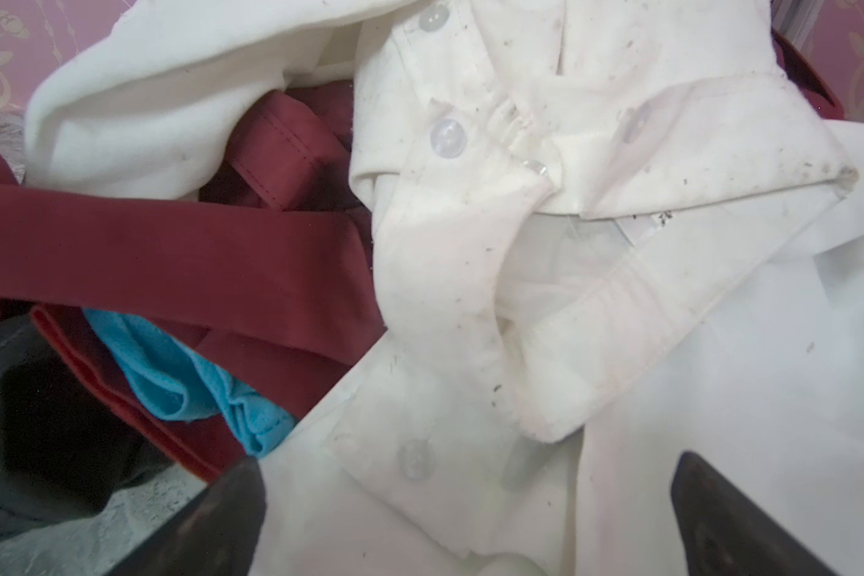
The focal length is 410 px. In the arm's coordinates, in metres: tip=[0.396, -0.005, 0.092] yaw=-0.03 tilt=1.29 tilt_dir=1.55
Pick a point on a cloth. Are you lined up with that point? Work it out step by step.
Cloth: pixel (184, 390)
Going straight down, the gripper lands at: (466, 527)
Error right in the picture ≈ -0.083 m
Error up in the picture ≈ 0.029 m
Picture right, in the arm's axes = (cos(yaw), sin(yaw)) = (cos(-0.03), sin(-0.03)) = (1.000, -0.030)
Picture up, in the arm's axes = (-sin(yaw), cos(yaw)) = (0.030, 1.000)
Move = error right × picture right + error up × picture up = -0.083 × (1.000, -0.030) + 0.029 × (0.030, 1.000) = (-0.082, 0.031) m
Target = tip + move = (0.396, -0.005) + (-0.082, 0.031) = (0.314, 0.026) m
Length of the move = √((-0.082)² + 0.031²) = 0.088 m
Lined up (within 0.02 m)? 0.088 ≥ 0.02, so no
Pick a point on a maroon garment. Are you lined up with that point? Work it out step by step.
Maroon garment: pixel (249, 276)
Going straight down, the gripper lands at: (466, 527)
Error right in the picture ≈ -0.062 m
Error up in the picture ≈ 0.049 m
Picture right, in the arm's axes = (cos(yaw), sin(yaw)) = (cos(-0.03), sin(-0.03)) = (1.000, -0.030)
Picture up, in the arm's axes = (-sin(yaw), cos(yaw)) = (0.030, 1.000)
Move = error right × picture right + error up × picture up = -0.062 × (1.000, -0.030) + 0.049 × (0.030, 1.000) = (-0.061, 0.051) m
Target = tip + move = (0.396, -0.005) + (-0.061, 0.051) = (0.335, 0.046) m
Length of the move = √((-0.061)² + 0.051²) = 0.080 m
Lined up (within 0.02 m)? 0.080 ≥ 0.02, so no
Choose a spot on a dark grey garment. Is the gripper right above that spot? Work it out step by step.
Dark grey garment: pixel (0, 451)
Going straight down, the gripper lands at: (466, 527)
Error right in the picture ≈ -0.123 m
Error up in the picture ≈ 0.011 m
Picture right, in the arm's axes = (cos(yaw), sin(yaw)) = (cos(-0.03), sin(-0.03)) = (1.000, -0.030)
Picture up, in the arm's axes = (-sin(yaw), cos(yaw)) = (0.030, 1.000)
Move = error right × picture right + error up × picture up = -0.123 × (1.000, -0.030) + 0.011 × (0.030, 1.000) = (-0.123, 0.015) m
Target = tip + move = (0.396, -0.005) + (-0.123, 0.015) = (0.273, 0.010) m
Length of the move = √((-0.123)² + 0.015²) = 0.124 m
Lined up (within 0.02 m)? 0.124 ≥ 0.02, so no
